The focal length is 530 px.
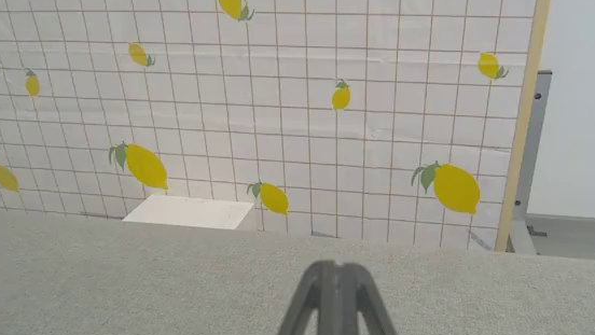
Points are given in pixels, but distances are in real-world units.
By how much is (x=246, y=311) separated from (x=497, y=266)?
0.645ft

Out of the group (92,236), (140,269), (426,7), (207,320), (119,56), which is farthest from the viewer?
(119,56)

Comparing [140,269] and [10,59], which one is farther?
[10,59]

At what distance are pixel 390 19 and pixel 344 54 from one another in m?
0.090

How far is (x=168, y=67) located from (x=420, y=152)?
0.466 metres

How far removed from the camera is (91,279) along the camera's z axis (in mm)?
396

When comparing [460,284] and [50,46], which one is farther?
[50,46]

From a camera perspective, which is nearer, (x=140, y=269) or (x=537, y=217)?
(x=140, y=269)

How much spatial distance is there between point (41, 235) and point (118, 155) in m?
0.605

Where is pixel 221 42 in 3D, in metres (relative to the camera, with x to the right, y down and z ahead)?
(-0.126, -0.208, 0.928)

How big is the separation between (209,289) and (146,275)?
0.185 ft

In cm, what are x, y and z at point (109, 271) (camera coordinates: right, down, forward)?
(-14.4, 8.1, 40.8)

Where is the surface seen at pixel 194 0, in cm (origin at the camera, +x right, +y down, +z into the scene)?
(-16.7, -27.1, 91.2)

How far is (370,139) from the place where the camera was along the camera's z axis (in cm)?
92.4

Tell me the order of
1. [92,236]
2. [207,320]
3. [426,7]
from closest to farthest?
[207,320] < [92,236] < [426,7]

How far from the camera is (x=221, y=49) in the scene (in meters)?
0.932

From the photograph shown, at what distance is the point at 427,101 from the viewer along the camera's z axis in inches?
34.48

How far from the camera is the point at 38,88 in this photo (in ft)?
3.460

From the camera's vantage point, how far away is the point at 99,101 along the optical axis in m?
1.033

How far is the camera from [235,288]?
14.90 inches

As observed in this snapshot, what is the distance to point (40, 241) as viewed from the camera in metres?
0.469

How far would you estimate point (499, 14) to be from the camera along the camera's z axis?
2.641 ft

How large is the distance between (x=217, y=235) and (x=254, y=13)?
20.80 inches
